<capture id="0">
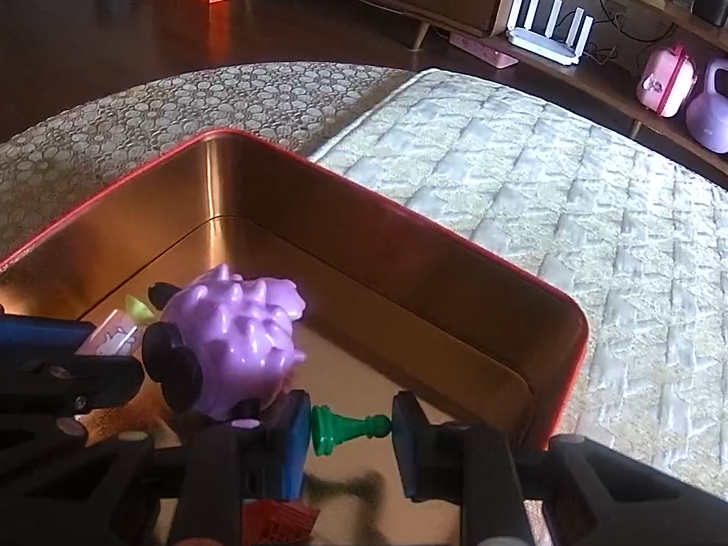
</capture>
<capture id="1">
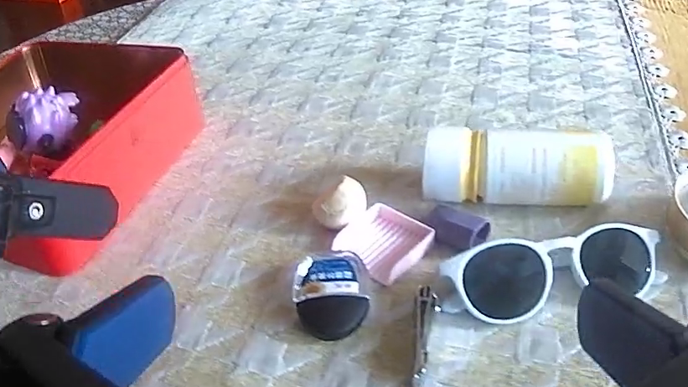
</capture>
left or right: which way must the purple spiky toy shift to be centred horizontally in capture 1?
Right
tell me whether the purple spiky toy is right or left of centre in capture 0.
Left
